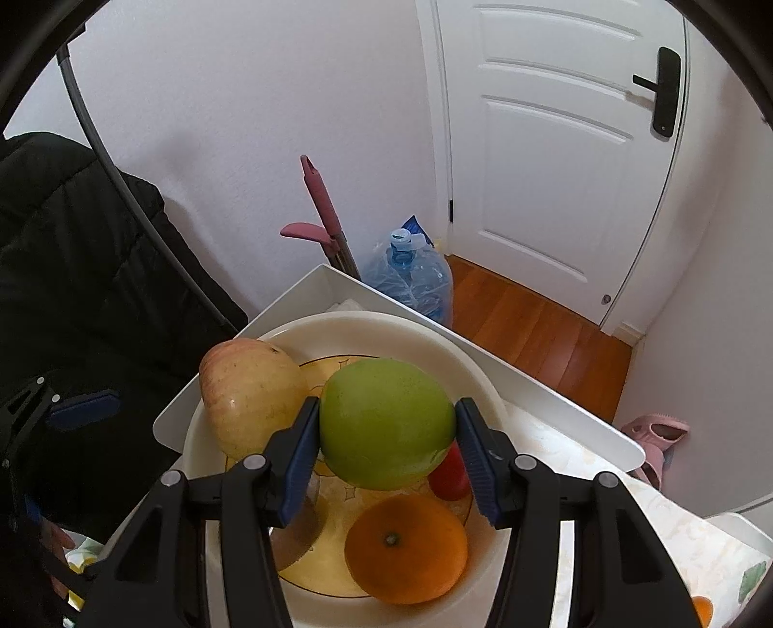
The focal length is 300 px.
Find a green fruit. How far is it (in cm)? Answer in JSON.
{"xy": [386, 423], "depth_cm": 9.1}
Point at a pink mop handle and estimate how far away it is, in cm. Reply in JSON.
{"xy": [321, 208], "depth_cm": 33.1}
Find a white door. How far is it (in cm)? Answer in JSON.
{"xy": [555, 145], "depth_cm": 65.4}
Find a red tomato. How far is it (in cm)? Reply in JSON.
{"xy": [449, 476], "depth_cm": 12.7}
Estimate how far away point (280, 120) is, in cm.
49.8
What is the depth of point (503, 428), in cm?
13.2
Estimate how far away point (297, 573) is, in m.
0.119
